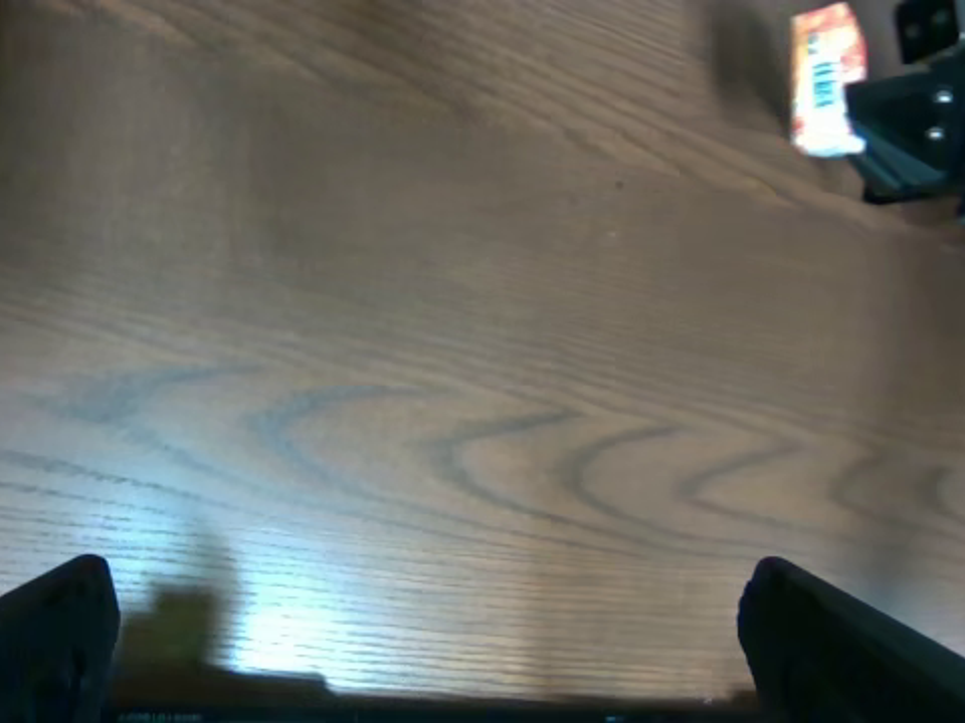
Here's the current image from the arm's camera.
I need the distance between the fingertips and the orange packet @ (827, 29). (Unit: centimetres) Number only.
41.9

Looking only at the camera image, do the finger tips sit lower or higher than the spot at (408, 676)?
higher

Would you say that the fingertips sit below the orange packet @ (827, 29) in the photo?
yes

